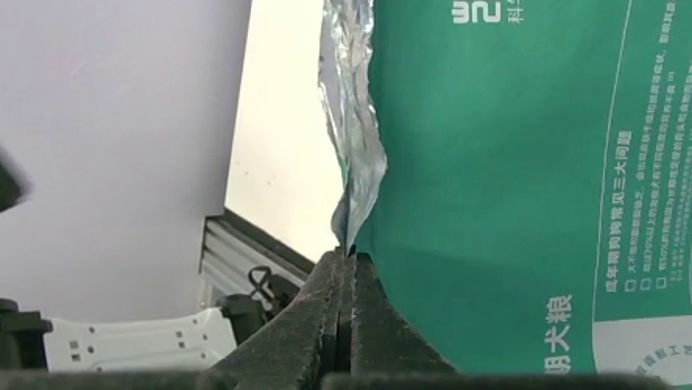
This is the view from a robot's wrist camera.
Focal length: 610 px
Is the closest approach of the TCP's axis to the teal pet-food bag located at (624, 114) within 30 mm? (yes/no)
no

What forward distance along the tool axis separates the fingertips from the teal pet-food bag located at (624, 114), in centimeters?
3.9 cm

